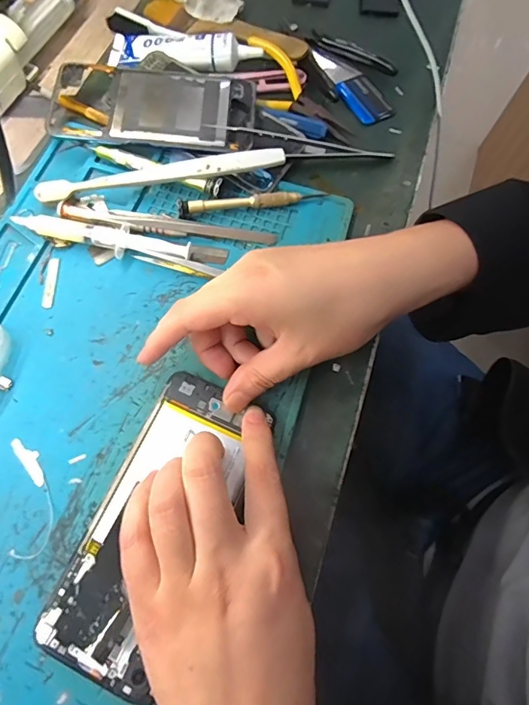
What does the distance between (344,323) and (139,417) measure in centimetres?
14.0

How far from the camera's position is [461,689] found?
1.127 feet

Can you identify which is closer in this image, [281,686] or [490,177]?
[281,686]

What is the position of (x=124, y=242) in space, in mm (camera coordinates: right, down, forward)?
(-99, -79, 301)

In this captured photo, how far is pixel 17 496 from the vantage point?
25.6cm

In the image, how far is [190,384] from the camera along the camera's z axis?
27.6cm

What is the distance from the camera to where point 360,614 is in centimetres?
43.8

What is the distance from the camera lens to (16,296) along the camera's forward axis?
0.296 m

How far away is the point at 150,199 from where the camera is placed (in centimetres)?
33.0

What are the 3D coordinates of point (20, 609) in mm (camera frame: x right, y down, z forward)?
(-130, 135, 238)

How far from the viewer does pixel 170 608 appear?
0.200 metres

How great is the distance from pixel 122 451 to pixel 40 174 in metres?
0.223

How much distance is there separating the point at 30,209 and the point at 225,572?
0.282 m

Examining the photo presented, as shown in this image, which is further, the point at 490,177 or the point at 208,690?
the point at 490,177

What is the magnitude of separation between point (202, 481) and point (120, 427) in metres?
0.091

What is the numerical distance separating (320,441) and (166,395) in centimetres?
10.0

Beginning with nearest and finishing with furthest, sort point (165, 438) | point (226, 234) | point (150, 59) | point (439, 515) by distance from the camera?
point (165, 438) → point (226, 234) → point (150, 59) → point (439, 515)

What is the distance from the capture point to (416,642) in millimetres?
405

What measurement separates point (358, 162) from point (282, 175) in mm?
64

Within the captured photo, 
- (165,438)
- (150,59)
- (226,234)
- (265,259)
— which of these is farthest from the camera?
(150,59)

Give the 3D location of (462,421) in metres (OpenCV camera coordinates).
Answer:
(0.226, 0.076, 0.519)

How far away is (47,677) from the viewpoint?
231mm
